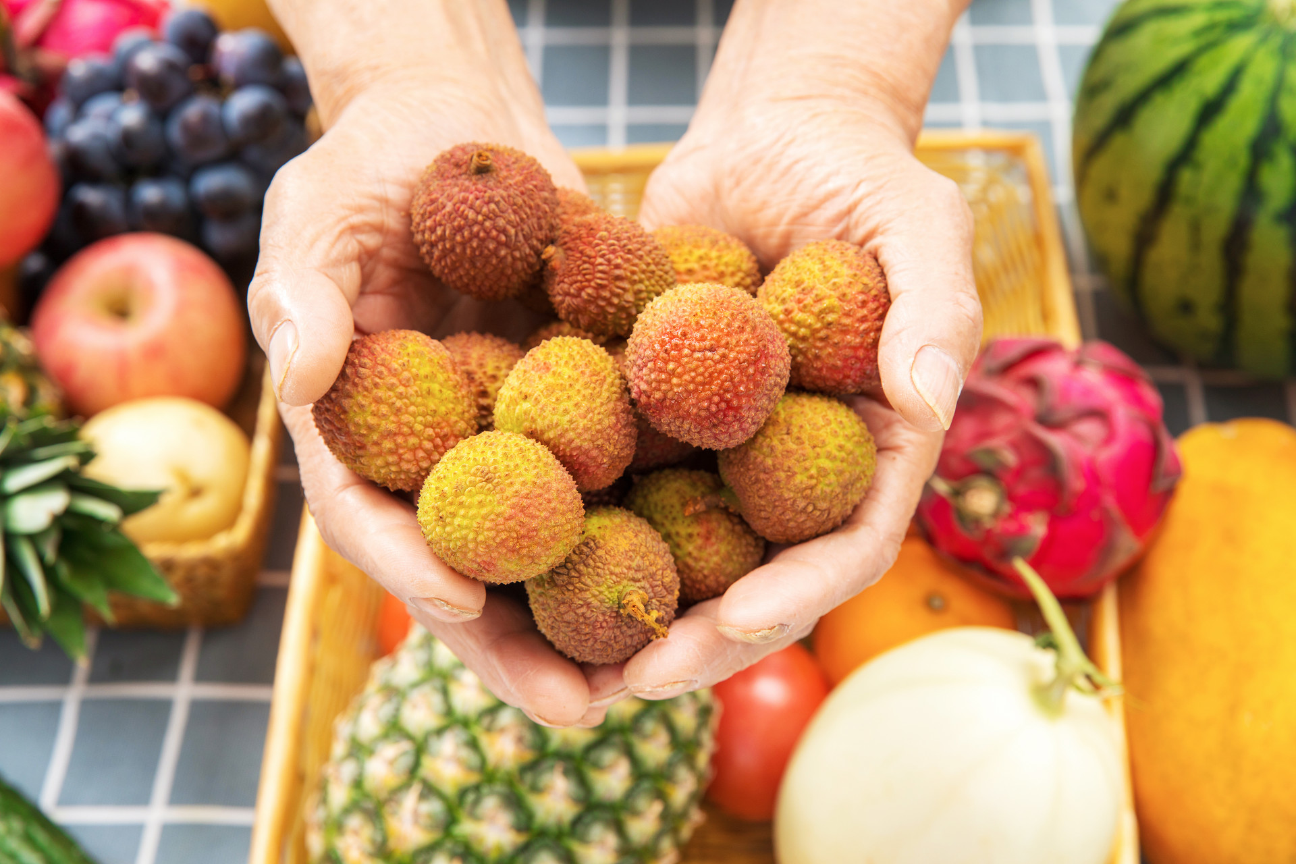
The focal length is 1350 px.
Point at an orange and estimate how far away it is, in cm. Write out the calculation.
Position in the image: (904, 609)
Opposite edges: (815, 642), (976, 586)
Size in the image = √((976 - 815)² + (642 - 586)²) = 170 px
Physical size ≈ 5.7 cm
Distance = focal length · physical size / size in the image = 1350 · 5.7 / 170 = 45.3 cm
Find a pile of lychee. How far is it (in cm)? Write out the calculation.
Position in the image: (613, 403)
Opposite edges: (341, 372), (870, 434)
Size in the image = √((870 - 341)² + (434 - 372)²) = 533 px
Physical size ≈ 13.3 cm
Distance = focal length · physical size / size in the image = 1350 · 13.3 / 533 = 33.7 cm
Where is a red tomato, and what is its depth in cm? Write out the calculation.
Position in the image: (762, 728)
Opposite edges: (730, 813), (797, 642)
Size in the image = √((797 - 730)² + (813 - 642)²) = 184 px
Physical size ≈ 6.0 cm
Distance = focal length · physical size / size in the image = 1350 · 6.0 / 184 = 44.0 cm
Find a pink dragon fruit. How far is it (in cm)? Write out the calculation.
Position in the image: (1050, 468)
Opposite edges: (983, 576), (1120, 352)
Size in the image = √((1120 - 983)² + (576 - 352)²) = 263 px
Physical size ≈ 8.4 cm
Distance = focal length · physical size / size in the image = 1350 · 8.4 / 263 = 43.1 cm
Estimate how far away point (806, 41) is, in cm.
42.6
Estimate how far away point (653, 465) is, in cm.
36.5
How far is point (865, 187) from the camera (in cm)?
37.8
